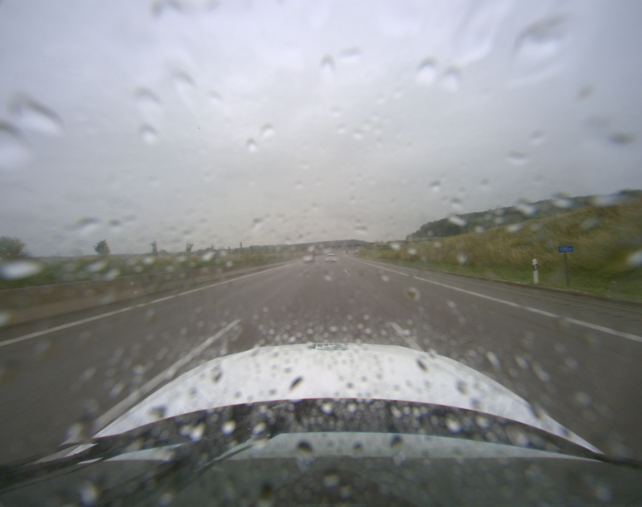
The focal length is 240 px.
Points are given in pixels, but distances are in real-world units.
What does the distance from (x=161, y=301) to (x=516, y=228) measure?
25.0 m

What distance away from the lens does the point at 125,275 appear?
29.4 ft

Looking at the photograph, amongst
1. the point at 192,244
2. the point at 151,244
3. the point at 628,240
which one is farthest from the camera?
the point at 192,244

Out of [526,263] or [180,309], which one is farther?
[526,263]

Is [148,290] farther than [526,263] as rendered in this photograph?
No

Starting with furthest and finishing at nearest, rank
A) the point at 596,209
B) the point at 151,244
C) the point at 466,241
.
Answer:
the point at 151,244, the point at 466,241, the point at 596,209

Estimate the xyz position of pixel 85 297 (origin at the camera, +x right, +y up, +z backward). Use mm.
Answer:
(-6947, -1311, -6962)

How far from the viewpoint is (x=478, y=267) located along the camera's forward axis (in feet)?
60.3

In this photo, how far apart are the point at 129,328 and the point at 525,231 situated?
2234cm

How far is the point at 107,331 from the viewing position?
4.85 m

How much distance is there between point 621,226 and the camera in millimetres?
11928

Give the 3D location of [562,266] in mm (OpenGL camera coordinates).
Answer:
(12001, -704, -12186)

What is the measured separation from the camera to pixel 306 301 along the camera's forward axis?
7.70 m

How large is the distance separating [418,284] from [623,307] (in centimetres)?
593

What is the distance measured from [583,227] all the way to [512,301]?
11.1 m

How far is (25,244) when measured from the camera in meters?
25.4

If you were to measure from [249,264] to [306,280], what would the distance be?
32.5ft

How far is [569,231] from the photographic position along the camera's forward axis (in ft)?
46.4

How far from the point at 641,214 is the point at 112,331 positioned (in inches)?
812

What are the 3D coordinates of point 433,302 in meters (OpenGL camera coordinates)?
(3.24, -1.49, -7.23)

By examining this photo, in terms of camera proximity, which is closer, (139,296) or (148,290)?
(139,296)

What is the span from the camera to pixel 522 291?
33.6 feet

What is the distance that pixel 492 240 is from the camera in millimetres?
20886
